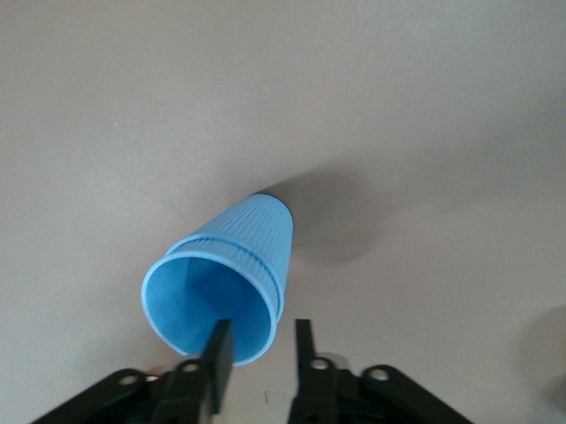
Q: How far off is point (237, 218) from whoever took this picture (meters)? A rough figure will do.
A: 0.21 m.
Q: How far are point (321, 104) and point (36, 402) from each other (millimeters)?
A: The distance is about 552 mm.
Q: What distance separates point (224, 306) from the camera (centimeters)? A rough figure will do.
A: Close to 21 cm.
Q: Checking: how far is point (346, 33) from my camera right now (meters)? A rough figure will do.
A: About 0.24 m from the camera.
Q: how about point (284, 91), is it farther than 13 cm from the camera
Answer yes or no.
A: yes
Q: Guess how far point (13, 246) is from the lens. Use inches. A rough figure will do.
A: Its depth is about 15 in.
